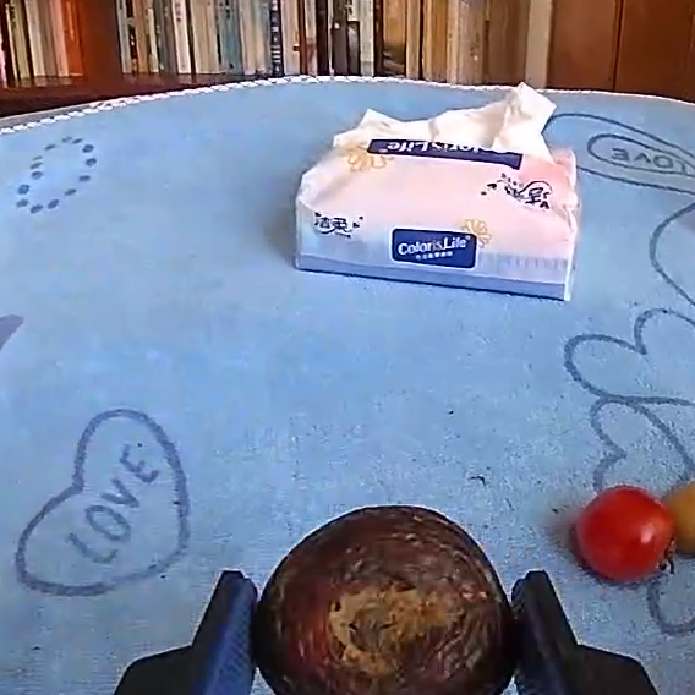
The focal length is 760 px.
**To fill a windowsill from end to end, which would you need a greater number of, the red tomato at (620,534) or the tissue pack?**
The red tomato

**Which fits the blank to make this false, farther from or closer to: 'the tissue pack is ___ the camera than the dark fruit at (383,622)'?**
Closer to

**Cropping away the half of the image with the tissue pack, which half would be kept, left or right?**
Left

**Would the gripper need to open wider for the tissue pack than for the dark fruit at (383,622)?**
Yes

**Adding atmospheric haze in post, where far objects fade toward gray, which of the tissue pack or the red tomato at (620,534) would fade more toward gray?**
The tissue pack

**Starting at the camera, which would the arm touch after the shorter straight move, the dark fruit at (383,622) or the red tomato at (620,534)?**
The dark fruit

